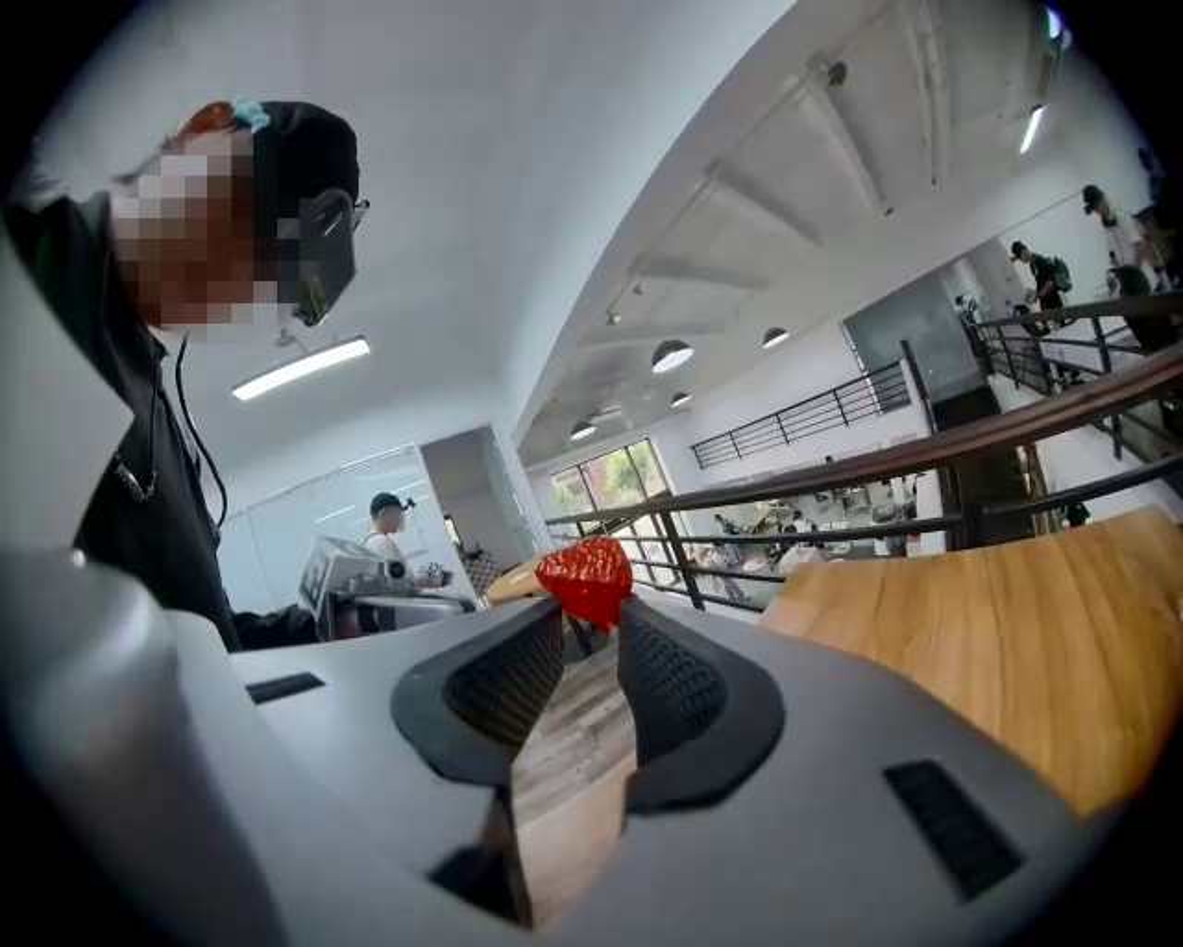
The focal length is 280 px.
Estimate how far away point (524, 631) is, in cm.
7.8
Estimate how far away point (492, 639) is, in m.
0.07
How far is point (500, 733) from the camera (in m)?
0.06
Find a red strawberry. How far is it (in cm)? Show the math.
Position in the image: (586, 576)
Endpoints: (571, 547), (612, 628)
Apparent size = √((612 - 571)² + (628 - 547)²) = 91 px
True size ≈ 3.6 cm
Distance = focal length · true size / apparent size = 280 · 3.6 / 91 = 11.1 cm
